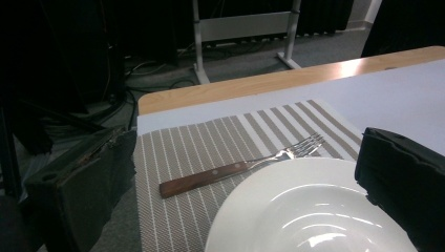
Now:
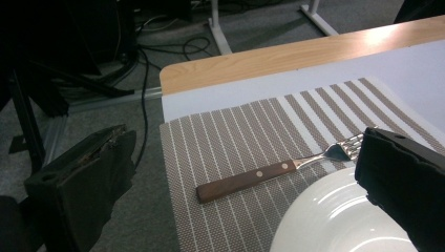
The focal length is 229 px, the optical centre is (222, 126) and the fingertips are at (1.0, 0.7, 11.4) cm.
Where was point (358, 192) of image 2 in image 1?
[297, 182]
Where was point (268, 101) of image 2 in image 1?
[229, 118]
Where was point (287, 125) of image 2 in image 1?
[243, 136]
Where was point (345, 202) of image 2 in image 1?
[284, 189]
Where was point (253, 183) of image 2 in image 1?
[209, 179]
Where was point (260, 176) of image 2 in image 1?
[216, 174]
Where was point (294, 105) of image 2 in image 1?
[251, 121]
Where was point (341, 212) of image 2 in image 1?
[279, 196]
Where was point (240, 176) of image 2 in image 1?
[199, 175]
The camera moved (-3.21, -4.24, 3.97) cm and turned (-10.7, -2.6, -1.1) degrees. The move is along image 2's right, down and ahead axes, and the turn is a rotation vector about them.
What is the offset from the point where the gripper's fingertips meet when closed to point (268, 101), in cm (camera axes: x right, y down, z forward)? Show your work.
Match in image 1: (229, 118)
Lens distortion: small
Without the rotation = (229, 118) rotated by (10.7, 2.6, 1.1) degrees = (240, 75)
Disparity in x = 240 - 268 = -28 px
Pixels from centre = 240 - 222 = 18 px
Depth = (focal length * move right - pixels from centre * move ahead) / disparity = (229 * (-3.21) - 18 * 3.97) / (-28) = (-735.09 - 71.46) / (-28) = -806.55 / (-28) = 28.8 cm
Right of the camera = (x - centre x) * depth / focal length = (268 - 222) * 28.8 / 229 = 5.8 cm
Down from the camera = (y - centre y) * depth / focal length = (101 - 126) * 28.8 / 229 = -3.1 cm
Offset = (right, down, depth) - fingertips = (5.8, -3.1, 28.8) - (1.0, 0.7, 11.4) = (4.8, -3.8, 17.4) cm
Between the fingers? no
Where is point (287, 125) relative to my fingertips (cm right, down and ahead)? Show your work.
Match in image 1: (243, 136)
Lens distortion: small
Without the rotation = (243, 136) rotated by (10.7, 2.6, 1.1) degrees = (254, 93)
Disparity in x = 254 - 287 = -33 px
Pixels from centre = 254 - 222 = 32 px
Depth = (focal length * move right - pixels from centre * move ahead) / disparity = (229 * (-3.21) - 32 * 3.97) / (-33) = (-735.09 - 127.04) / (-33) = -862.13 / (-33) = 26.1 cm
Right of the camera = (x - centre x) * depth / focal length = (287 - 222) * 26.1 / 229 = 7.4 cm
Down from the camera = (y - centre y) * depth / focal length = (125 - 126) * 26.1 / 229 = -0.1 cm
Offset = (right, down, depth) - fingertips = (7.4, -0.1, 26.1) - (1.0, 0.7, 11.4) = (6.4, -0.8, 14.7) cm
Between the fingers? no
